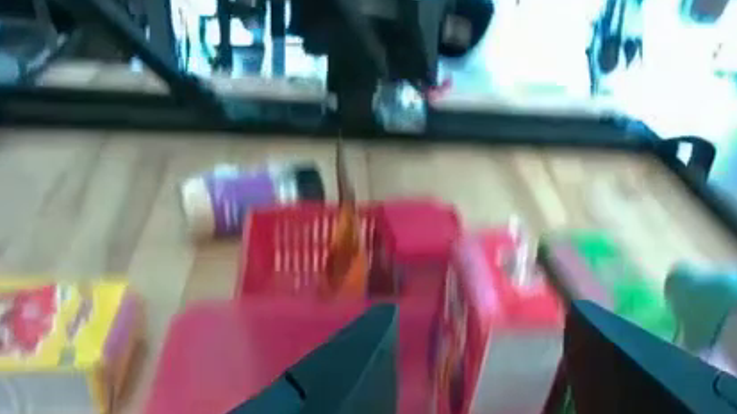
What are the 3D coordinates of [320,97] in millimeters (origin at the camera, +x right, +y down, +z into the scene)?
(-54, -128, 698)

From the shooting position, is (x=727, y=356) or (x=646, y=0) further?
(x=646, y=0)

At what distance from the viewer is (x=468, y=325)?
256mm

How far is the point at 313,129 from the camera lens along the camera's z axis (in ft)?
2.103

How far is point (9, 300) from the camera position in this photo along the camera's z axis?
0.350 meters

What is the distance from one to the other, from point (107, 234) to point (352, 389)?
1.493 ft

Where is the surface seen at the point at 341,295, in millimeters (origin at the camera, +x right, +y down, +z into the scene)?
(-15, 54, 359)

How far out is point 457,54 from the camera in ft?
1.418

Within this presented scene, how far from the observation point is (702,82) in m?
3.539

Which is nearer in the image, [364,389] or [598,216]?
[364,389]

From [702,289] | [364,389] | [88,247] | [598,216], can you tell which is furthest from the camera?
[598,216]

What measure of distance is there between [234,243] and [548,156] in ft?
1.204

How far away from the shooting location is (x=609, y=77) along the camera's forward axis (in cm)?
307.9

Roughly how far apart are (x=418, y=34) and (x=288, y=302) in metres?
0.183

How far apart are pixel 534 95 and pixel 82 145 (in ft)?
1.745

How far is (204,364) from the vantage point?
33.0 centimetres

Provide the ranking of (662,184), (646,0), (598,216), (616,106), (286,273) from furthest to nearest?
(646,0) > (616,106) > (662,184) > (598,216) > (286,273)

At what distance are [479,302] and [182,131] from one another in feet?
1.540

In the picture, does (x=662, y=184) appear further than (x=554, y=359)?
Yes

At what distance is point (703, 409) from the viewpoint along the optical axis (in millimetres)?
60

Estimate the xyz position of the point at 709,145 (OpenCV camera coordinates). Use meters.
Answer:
(0.405, -0.074, 0.647)

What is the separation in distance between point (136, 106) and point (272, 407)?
25.11 inches

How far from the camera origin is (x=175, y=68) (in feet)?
2.013
